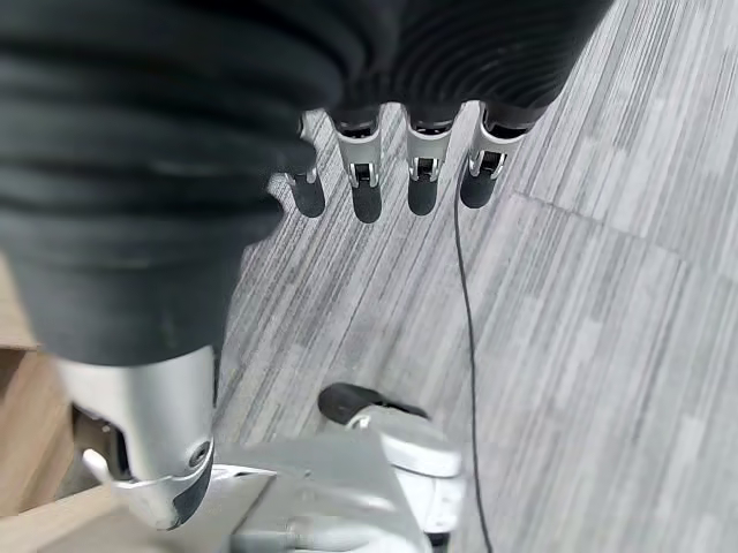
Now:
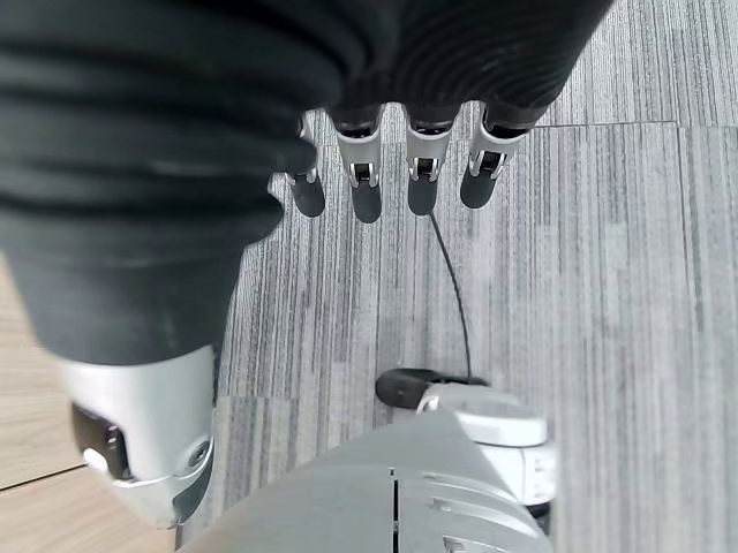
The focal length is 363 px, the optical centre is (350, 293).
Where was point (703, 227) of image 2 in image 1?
[670, 354]
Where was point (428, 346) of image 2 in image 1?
[387, 363]
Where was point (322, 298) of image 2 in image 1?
[307, 281]
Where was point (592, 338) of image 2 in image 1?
[535, 412]
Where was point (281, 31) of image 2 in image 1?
on the gripper
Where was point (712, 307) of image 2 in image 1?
[651, 427]
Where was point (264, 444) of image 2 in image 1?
hidden
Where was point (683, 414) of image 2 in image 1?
[590, 513]
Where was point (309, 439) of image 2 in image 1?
[242, 406]
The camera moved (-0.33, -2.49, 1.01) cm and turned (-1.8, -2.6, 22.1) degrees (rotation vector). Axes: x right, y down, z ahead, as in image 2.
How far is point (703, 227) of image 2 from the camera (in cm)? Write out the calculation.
Same point in image 1: (670, 354)
Lens distortion: small
Corrected for the turn = (670, 354) rotated by (1.8, 2.6, -22.1) degrees = (698, 212)
Parallax in y = 212 - 227 = -15 px
Pixels from centre = 212 - 293 = -81 px
Depth = (focal length · move down - pixels from centre · move ahead) / parallax = (363 · (-2.49) - (-81) · 1.01) / (-15) = (-903.87 - (-81.81)) / (-15) = -822.06 / (-15) = 54.8 cm
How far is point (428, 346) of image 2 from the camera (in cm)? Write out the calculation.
Same point in image 1: (387, 363)
Lens distortion: small
Corrected for the turn = (387, 363) rotated by (1.8, 2.6, -22.1) degrees = (425, 330)
Parallax in y = 330 - 346 = -16 px
Pixels from centre = 330 - 293 = 37 px
Depth = (focal length · move down - pixels from centre · move ahead) / parallax = (363 · (-2.49) - 37 · 1.01) / (-16) = (-903.87 - 37.37) / (-16) = -941.24 / (-16) = 58.8 cm
